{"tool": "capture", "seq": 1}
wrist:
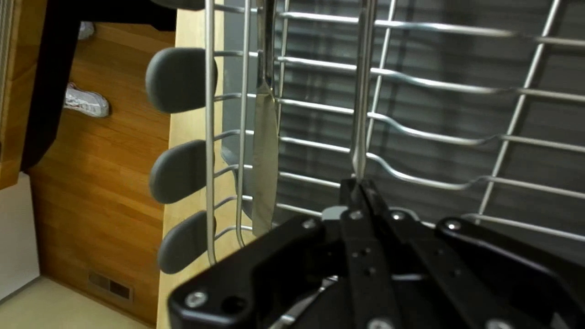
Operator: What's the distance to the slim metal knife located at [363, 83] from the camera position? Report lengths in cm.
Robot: 15.8 cm
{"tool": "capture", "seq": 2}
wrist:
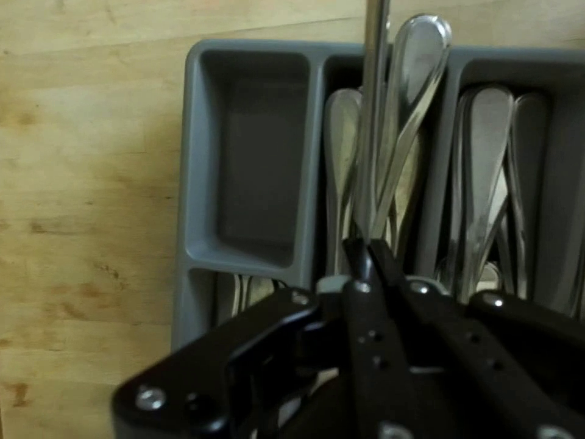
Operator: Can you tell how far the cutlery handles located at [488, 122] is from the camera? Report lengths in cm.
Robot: 23.2 cm
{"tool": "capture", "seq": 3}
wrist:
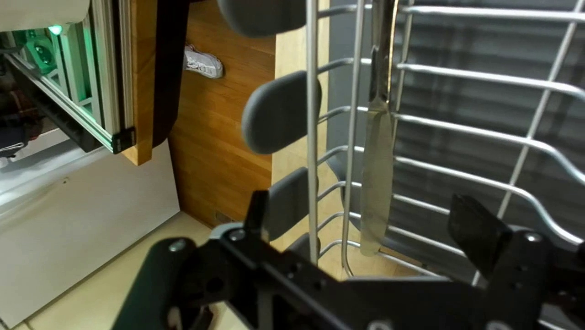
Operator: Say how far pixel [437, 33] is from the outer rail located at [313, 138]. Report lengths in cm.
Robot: 10.6 cm
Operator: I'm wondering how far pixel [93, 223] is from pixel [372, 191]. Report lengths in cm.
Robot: 215.2 cm
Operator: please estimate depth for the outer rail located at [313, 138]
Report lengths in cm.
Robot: 16.6 cm
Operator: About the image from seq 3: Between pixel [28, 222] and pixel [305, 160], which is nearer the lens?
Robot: Pixel [305, 160]
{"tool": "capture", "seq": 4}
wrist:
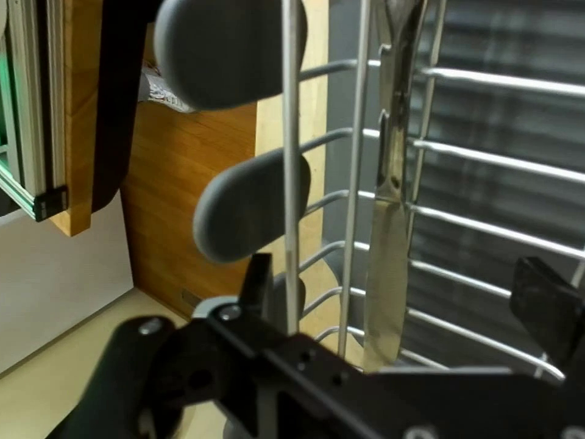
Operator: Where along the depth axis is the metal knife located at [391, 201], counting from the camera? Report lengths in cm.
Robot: 20.0 cm
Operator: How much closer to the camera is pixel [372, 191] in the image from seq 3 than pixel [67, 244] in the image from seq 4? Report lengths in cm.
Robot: 182.5 cm
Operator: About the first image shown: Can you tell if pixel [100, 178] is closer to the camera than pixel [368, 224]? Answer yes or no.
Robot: No
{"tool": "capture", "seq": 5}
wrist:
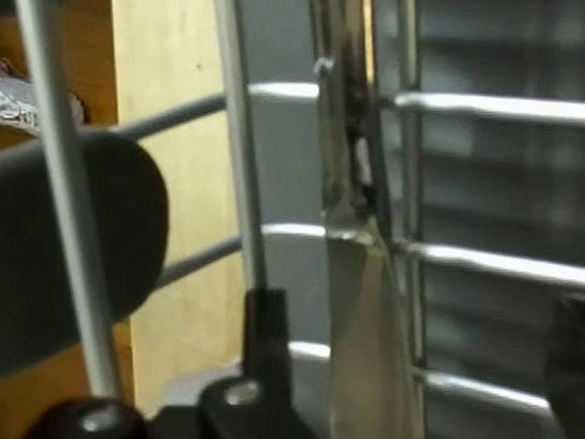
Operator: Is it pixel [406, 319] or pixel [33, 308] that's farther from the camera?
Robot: Pixel [406, 319]
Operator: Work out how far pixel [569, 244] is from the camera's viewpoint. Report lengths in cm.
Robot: 19.6 cm
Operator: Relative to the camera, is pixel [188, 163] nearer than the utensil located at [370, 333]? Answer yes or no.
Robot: No
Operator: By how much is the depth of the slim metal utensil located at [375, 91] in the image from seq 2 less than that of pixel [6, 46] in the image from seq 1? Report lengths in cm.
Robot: 23.5 cm
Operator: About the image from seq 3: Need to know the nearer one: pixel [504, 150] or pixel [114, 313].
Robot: Pixel [504, 150]
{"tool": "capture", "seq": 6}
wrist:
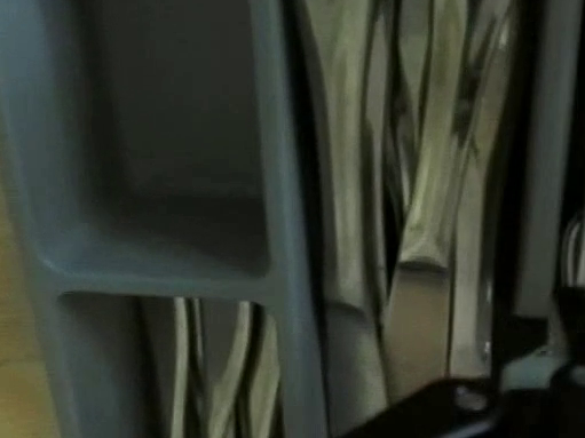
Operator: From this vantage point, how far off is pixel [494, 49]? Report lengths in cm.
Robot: 18.8 cm
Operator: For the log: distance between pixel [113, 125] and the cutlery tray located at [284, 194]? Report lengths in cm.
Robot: 6.8 cm
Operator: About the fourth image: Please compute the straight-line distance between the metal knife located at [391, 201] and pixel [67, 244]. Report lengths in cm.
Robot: 215.2 cm
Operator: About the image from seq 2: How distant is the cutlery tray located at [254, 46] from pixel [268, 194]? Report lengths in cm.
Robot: 8.5 cm
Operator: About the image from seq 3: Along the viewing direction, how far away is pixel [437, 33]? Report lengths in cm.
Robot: 20.1 cm
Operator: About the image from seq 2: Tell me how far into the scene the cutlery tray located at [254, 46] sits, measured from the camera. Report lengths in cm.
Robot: 22.6 cm
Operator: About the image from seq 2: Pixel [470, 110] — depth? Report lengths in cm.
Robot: 23.3 cm
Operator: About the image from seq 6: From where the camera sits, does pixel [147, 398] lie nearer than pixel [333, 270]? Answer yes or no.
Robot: No
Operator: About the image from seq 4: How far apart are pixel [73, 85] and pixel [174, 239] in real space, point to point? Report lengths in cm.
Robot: 179.6 cm
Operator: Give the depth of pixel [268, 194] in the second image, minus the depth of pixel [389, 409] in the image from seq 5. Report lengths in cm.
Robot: 7.7 cm
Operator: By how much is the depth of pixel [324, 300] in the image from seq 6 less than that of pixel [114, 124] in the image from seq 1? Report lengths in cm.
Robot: 134.4 cm
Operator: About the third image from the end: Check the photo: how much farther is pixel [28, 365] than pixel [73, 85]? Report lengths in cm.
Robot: 170.7 cm
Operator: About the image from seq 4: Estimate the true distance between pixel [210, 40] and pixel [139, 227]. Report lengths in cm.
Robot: 230.4 cm
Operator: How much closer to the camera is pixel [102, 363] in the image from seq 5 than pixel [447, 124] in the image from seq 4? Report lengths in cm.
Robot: 7.1 cm
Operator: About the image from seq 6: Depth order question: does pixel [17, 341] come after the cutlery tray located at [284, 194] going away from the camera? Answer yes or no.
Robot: Yes
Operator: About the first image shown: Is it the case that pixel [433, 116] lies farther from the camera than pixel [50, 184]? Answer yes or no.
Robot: No
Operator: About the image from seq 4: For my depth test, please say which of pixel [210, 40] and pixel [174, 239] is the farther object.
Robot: Pixel [174, 239]
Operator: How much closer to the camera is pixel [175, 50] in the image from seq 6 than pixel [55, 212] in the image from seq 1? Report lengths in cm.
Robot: 169.2 cm
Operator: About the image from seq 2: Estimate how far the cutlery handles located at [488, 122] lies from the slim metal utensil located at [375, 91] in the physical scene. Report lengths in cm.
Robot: 10.9 cm
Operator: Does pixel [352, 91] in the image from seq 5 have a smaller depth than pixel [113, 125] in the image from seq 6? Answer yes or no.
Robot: Yes
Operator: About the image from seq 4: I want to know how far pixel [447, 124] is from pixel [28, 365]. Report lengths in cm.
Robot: 243.3 cm
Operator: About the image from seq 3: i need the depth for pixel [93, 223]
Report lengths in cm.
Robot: 197.2 cm
